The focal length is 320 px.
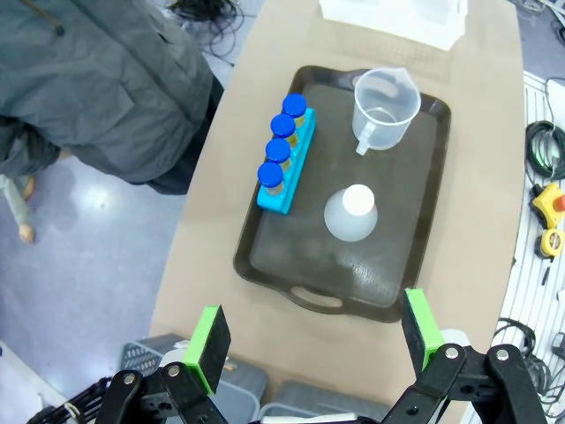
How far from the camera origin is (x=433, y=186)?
1.580ft

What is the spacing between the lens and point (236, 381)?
0.409m

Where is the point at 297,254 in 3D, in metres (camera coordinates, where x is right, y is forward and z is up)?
(0.021, 0.515, -0.061)

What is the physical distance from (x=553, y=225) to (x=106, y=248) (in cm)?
189.6

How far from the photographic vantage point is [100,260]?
5.144 ft

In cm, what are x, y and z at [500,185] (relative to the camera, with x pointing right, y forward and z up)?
(39.0, 48.8, 5.7)

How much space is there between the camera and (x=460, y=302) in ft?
1.546

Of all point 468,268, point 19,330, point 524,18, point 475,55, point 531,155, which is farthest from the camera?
point 19,330

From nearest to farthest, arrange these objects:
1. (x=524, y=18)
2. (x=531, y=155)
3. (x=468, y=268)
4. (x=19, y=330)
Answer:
(x=468, y=268) → (x=531, y=155) → (x=524, y=18) → (x=19, y=330)

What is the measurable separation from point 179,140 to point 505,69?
2.373 feet

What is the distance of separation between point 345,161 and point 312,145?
6.2cm

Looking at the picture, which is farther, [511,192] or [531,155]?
[531,155]

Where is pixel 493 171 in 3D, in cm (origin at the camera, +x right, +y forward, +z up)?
(37.8, 49.4, 8.2)

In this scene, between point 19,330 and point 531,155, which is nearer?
point 531,155

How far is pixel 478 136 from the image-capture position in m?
0.505

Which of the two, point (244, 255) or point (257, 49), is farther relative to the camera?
point (257, 49)

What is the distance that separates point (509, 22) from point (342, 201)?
25.87 inches

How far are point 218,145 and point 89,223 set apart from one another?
146.1 centimetres

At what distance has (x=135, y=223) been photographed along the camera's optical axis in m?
1.565

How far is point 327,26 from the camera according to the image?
57.3 centimetres

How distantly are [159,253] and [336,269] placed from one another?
4.095 feet

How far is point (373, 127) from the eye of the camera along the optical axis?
1.387ft

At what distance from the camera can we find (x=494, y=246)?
476 mm
